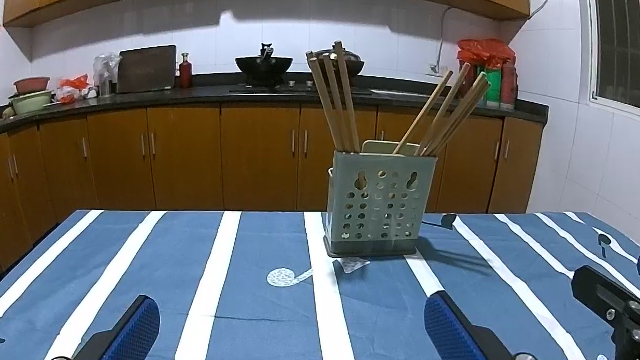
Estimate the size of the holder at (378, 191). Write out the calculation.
Physical size ≈ 16.0 cm
Edge pixels: (377, 256), (383, 141)
Size in the image = √((383 − 377)² + (256 − 141)²) = 115 px
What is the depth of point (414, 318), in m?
0.31
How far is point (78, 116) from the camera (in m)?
1.42
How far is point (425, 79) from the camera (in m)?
1.99
